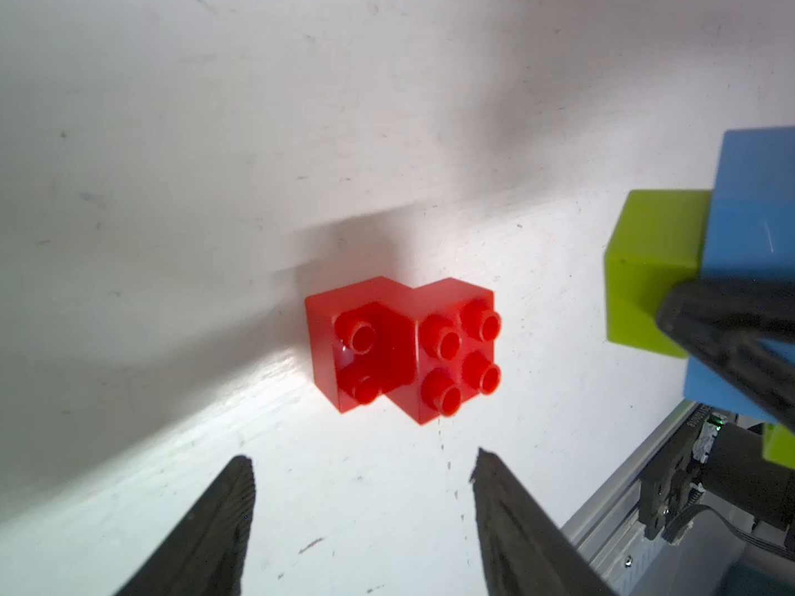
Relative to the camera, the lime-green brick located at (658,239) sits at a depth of 0.100 meters.
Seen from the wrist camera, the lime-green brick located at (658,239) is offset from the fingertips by 0.077 meters right.
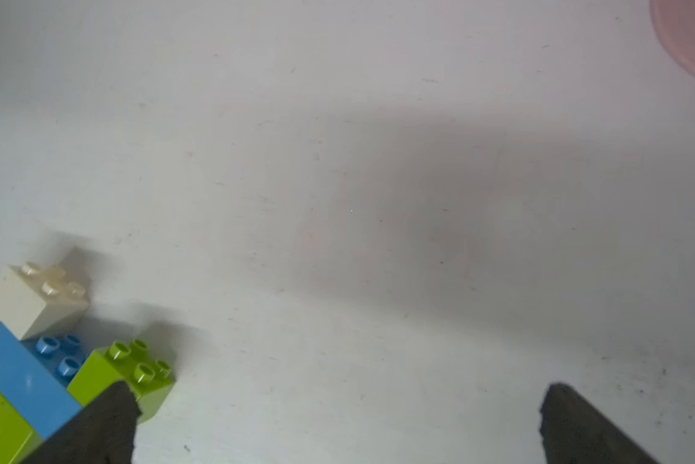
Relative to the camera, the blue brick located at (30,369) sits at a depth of 0.183 meters.
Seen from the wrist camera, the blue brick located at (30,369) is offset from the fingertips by 0.134 meters left.
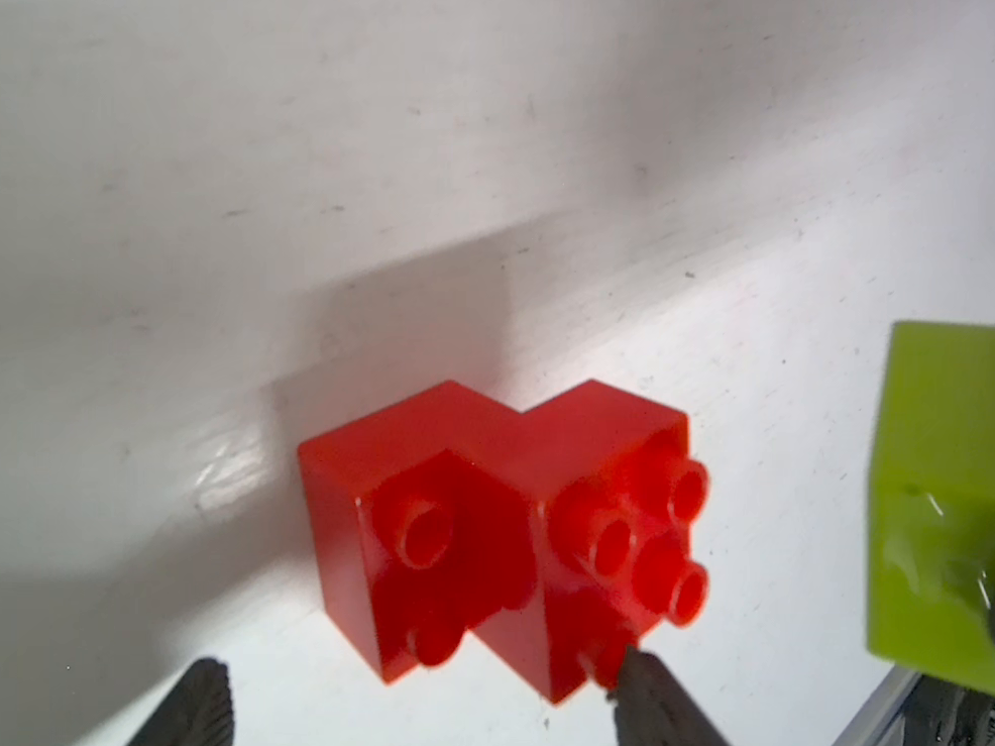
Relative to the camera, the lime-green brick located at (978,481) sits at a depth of 0.083 meters.
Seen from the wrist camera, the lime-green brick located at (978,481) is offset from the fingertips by 0.067 meters right.
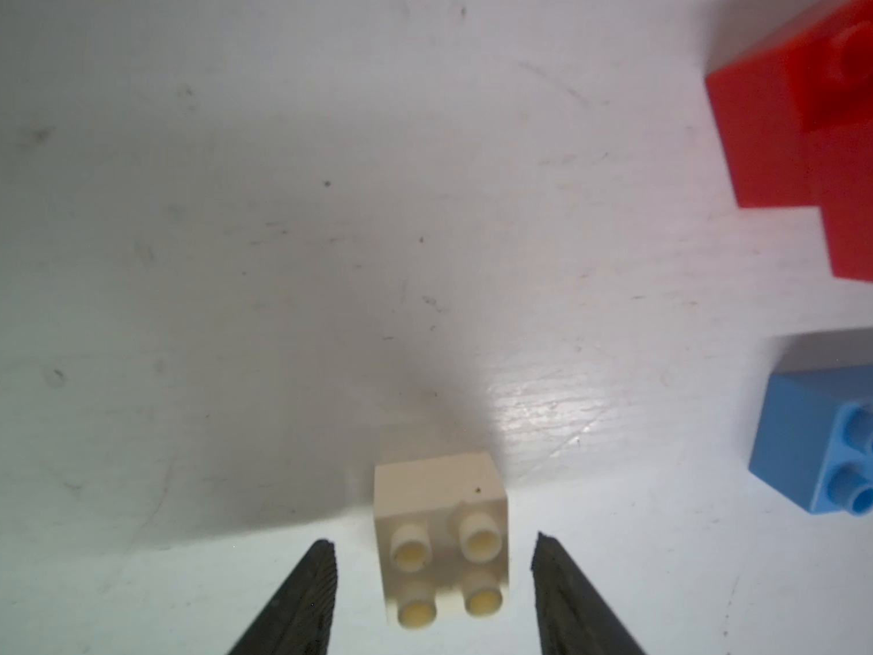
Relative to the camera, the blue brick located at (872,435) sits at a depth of 0.095 meters.
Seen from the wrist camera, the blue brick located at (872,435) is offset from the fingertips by 0.106 meters right.
